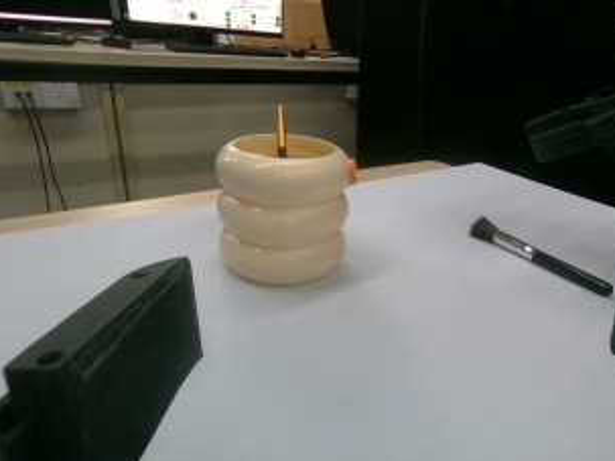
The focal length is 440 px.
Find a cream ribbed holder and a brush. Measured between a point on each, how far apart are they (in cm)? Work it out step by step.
Cream ribbed holder: pixel (281, 198), depth ≈ 30.5 cm
Brush: pixel (486, 230), depth ≈ 45.1 cm
Offset across the image ≈ 18.4 cm
Depth offset = 45.1 − 30.5 = 14.6 cm
Straight-line distance = √(offset across the image² + depth offset²) = √(18.4² + 14.6²) = 23.5 cm
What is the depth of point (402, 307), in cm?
32.9
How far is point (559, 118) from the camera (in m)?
0.402
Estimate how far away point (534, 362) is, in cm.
28.4
